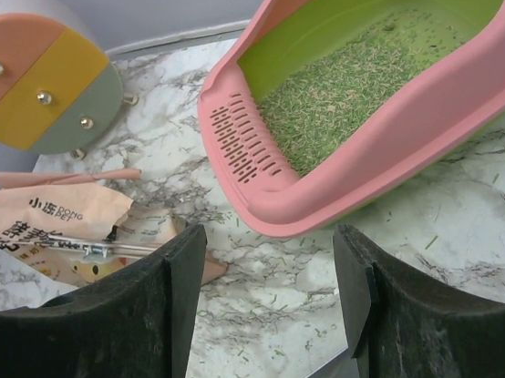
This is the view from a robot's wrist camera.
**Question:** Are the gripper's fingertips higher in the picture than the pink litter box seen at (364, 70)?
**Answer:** no

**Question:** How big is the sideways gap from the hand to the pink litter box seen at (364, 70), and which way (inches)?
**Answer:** right: 4.5 in

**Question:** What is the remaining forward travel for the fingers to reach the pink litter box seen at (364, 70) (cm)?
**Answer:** roughly 33.8 cm

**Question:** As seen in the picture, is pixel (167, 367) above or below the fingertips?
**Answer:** below

